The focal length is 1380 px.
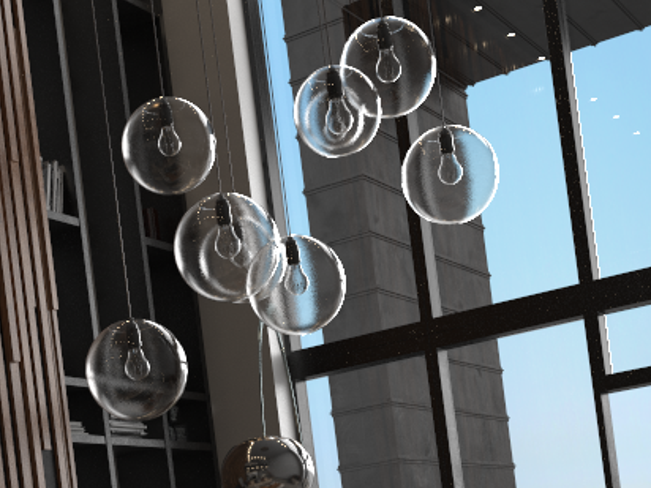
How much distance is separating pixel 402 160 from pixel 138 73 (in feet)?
5.55

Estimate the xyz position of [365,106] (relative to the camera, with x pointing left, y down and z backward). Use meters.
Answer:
(-0.08, -0.27, -3.03)

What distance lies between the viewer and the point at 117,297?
7.51 meters

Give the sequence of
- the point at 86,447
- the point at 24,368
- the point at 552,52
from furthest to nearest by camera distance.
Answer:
the point at 552,52 > the point at 86,447 > the point at 24,368

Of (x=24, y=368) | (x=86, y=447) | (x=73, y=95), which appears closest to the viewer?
(x=24, y=368)

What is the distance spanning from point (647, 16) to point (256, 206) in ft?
14.6

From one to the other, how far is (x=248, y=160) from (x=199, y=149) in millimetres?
4271

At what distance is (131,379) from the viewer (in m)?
3.14

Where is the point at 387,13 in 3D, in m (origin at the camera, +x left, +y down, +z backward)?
(-0.32, -1.16, -7.73)

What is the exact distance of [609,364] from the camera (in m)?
6.90

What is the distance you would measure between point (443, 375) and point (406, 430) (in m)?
0.37

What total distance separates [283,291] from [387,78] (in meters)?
0.52

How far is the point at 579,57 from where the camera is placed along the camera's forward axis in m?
7.28

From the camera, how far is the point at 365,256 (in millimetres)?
7677

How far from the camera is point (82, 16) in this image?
7.89m

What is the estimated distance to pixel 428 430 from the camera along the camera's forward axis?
7.32 metres

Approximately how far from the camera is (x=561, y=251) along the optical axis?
7.14 meters

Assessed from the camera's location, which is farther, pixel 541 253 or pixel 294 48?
pixel 294 48

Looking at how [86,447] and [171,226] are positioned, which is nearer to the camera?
[86,447]

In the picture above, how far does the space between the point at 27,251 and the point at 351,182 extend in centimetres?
208

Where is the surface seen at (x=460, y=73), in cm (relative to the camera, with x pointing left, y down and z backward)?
(-69, -85, -758)

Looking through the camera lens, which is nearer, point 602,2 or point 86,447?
point 86,447

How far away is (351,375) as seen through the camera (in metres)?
7.60
